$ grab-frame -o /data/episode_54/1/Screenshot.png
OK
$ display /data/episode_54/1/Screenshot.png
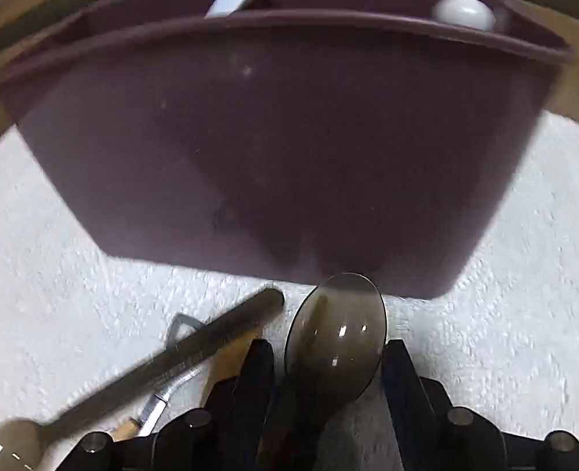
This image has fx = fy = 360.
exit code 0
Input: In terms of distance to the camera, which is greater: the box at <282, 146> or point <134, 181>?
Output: point <134, 181>
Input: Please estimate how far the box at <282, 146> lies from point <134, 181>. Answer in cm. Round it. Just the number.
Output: 6
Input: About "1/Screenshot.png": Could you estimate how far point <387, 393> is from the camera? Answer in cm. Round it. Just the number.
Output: 9
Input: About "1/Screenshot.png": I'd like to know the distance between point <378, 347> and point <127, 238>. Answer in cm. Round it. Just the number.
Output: 11
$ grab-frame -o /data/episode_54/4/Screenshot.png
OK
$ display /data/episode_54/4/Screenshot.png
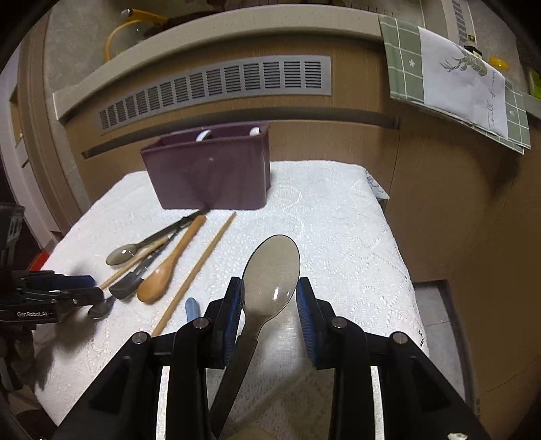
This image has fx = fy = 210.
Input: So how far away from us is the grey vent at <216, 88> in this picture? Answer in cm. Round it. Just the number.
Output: 33
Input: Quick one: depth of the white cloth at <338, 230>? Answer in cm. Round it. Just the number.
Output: 24
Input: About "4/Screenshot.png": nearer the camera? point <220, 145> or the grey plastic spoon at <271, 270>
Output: grey plastic spoon at <271, 270>
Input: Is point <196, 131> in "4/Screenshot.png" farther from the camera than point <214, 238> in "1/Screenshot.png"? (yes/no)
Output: yes
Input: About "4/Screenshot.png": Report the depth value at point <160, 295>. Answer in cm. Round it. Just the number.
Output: 18
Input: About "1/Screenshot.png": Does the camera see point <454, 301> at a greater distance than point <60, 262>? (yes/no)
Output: no
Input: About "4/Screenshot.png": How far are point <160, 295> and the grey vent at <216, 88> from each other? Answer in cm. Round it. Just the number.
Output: 37
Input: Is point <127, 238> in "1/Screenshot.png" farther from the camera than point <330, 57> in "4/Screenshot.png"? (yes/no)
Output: no
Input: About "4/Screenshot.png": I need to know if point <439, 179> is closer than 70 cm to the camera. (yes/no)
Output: yes
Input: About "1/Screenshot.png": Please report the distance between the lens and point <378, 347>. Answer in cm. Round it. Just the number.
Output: 11
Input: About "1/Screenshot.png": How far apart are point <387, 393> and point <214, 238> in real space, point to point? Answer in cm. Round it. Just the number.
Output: 8
